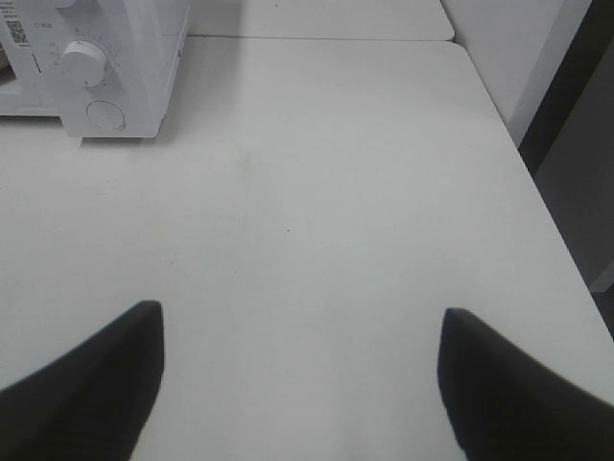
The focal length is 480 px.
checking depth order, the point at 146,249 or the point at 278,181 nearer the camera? the point at 146,249
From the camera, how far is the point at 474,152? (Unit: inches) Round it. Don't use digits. twenty-one inches
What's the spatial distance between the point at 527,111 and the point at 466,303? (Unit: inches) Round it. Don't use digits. eleven inches
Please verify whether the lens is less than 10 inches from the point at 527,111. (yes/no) no
